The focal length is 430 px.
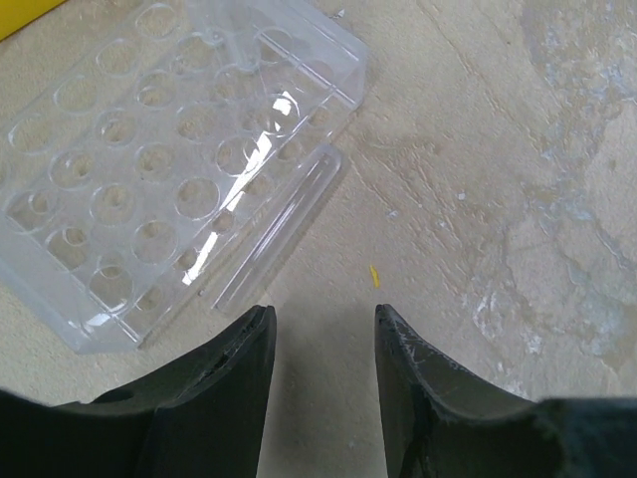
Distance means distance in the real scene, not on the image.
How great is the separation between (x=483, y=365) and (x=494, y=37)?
0.141m

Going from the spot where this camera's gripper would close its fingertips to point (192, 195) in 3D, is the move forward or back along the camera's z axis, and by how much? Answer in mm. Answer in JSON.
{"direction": "forward", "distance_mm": 24}

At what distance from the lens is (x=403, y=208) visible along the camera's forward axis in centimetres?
16.9

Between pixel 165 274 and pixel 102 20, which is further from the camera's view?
pixel 102 20

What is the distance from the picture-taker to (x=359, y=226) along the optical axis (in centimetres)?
16.8

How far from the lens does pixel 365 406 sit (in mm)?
153

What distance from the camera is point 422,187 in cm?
17.1

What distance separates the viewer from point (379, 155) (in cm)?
17.4

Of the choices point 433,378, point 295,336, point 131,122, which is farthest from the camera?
point 131,122

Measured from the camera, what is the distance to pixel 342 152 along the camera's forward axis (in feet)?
0.575

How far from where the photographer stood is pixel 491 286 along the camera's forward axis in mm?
161

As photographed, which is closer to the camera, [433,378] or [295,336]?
[433,378]

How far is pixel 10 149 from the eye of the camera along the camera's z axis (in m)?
0.180

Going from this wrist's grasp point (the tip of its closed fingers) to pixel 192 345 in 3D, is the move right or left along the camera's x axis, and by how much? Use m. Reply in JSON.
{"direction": "left", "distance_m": 0.048}

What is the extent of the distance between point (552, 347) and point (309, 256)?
9.8 cm

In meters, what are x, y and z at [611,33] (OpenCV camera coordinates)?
(0.132, -0.093, 0.184)

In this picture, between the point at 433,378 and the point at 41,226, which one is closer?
the point at 433,378

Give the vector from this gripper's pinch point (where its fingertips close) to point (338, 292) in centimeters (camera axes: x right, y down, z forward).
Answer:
(0.6, -0.5, 1.4)

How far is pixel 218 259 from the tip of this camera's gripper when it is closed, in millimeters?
47

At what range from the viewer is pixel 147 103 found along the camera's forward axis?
0.598ft

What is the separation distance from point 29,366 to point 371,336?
0.411 feet

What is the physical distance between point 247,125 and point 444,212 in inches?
3.44

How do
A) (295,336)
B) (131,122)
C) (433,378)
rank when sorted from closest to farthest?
(433,378)
(295,336)
(131,122)

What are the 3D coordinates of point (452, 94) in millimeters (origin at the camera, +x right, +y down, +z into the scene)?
(57, -62, 180)

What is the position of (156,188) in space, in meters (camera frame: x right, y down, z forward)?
(-0.064, -0.020, 0.173)

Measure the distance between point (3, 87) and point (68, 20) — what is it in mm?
40

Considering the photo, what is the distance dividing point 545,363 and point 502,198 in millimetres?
66
